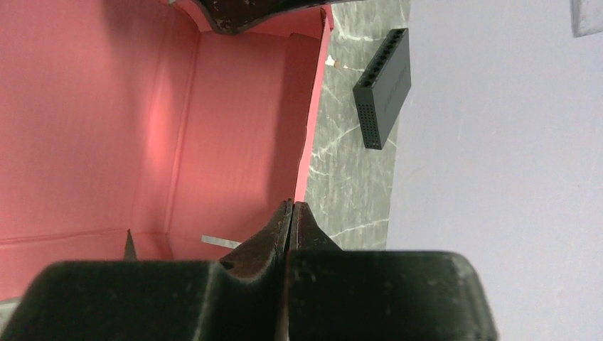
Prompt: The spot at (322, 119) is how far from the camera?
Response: 32.5 cm

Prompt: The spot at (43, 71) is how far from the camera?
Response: 11.7 cm

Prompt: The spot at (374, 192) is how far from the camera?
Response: 51.5 cm

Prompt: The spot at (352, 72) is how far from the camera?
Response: 36.9 cm

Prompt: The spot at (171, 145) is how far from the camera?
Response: 17.5 cm

